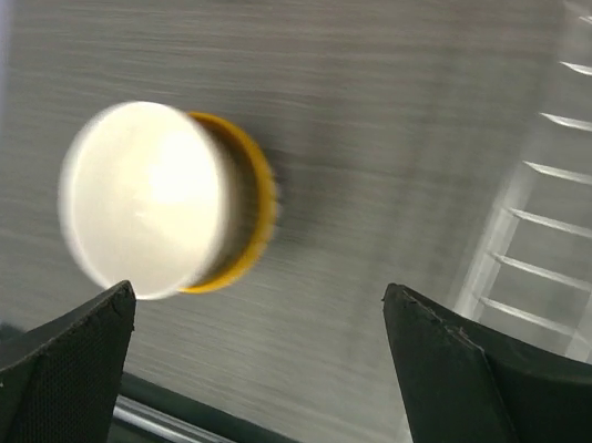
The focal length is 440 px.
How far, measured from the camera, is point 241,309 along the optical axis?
0.366 m

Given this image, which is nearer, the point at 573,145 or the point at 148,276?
the point at 148,276

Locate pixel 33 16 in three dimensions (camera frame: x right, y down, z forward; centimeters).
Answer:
(-26.9, -21.1, 43.8)

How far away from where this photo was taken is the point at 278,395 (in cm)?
35.6

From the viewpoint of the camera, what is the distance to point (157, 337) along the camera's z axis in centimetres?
39.4

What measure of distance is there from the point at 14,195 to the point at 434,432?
487 millimetres

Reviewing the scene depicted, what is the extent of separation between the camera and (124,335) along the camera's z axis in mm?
132

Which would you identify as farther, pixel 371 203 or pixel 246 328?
pixel 246 328

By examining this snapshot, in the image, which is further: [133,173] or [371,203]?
[371,203]

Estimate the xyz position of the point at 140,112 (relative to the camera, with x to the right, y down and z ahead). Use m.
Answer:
(-0.087, -0.061, 0.240)

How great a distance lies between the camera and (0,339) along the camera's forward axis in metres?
0.491

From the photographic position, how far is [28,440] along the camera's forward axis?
0.247ft

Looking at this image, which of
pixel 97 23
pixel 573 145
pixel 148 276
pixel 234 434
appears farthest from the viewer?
pixel 97 23

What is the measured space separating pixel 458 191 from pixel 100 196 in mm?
237

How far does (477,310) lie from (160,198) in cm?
22.6

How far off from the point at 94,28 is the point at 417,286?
1.233 ft

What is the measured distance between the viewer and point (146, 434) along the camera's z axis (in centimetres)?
39.9

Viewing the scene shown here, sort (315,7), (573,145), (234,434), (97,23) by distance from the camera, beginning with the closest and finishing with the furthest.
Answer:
(573,145) → (315,7) → (234,434) → (97,23)

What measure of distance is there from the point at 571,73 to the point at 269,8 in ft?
0.724

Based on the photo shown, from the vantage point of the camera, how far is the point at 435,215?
315mm

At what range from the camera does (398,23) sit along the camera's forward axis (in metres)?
0.322

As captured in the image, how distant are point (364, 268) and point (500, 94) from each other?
151 mm

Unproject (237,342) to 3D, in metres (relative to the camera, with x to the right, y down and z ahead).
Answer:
(-0.050, 0.104, 0.368)
